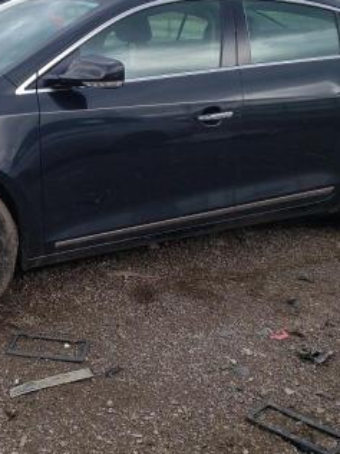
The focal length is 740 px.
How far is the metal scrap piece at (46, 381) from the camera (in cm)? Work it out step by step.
Edge pixels: (8, 393), (92, 372)
True size ≈ 37.1 cm
Size in pixels = √((92 − 8)² + (393 − 372)²) = 87 px
Distance = focal length × true size ÷ size in pixels = 740 × 37.1 ÷ 87 = 315.6 cm
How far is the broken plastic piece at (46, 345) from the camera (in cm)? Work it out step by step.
Edge pixels: (8, 342), (88, 351)
True size ≈ 37.8 cm
Size in pixels = √((88 − 8)² + (351 − 342)²) = 81 px
Distance = focal length × true size ÷ size in pixels = 740 × 37.8 ÷ 81 = 345.3 cm
